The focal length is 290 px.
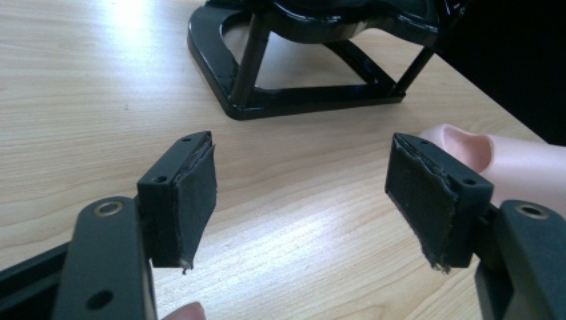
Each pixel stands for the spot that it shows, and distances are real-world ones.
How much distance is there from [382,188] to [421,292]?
94mm

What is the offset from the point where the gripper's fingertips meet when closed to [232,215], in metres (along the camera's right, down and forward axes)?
(-0.039, 0.043, 0.092)

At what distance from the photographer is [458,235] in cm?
7.7

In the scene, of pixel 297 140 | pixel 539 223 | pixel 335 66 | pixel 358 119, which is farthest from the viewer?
pixel 335 66

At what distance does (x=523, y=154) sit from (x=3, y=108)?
0.425 metres

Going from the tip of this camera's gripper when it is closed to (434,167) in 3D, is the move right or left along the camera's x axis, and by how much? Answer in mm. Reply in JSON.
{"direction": "right", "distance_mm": 39}

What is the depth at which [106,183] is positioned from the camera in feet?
0.606

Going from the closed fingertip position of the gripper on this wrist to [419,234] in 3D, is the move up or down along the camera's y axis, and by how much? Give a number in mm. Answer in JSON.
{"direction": "down", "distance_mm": 28}

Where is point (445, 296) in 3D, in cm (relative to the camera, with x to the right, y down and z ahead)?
(12.0, 10.1, 21.3)

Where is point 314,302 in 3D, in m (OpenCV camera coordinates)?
(0.019, 0.087, 0.178)

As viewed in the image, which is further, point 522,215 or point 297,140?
point 297,140

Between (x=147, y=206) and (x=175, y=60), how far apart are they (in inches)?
10.20

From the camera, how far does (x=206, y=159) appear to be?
0.096m

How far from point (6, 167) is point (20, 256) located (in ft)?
0.201

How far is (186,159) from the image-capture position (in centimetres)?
8.5

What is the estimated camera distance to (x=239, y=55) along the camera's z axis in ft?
1.124

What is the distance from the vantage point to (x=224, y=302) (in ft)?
0.529

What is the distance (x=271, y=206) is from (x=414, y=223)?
0.133 meters

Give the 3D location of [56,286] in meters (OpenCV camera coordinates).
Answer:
(-0.048, 0.027, 0.061)

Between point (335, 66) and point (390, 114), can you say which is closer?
point (390, 114)

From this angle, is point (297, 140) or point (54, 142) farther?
point (297, 140)

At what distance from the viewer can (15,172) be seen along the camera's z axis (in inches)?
6.71

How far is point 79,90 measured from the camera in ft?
0.747

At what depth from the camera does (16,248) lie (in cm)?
14.6

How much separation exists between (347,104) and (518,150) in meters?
0.173

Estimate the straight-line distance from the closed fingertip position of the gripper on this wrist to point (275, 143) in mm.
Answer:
156

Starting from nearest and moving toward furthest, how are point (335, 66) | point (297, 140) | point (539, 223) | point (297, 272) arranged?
point (539, 223)
point (297, 272)
point (297, 140)
point (335, 66)
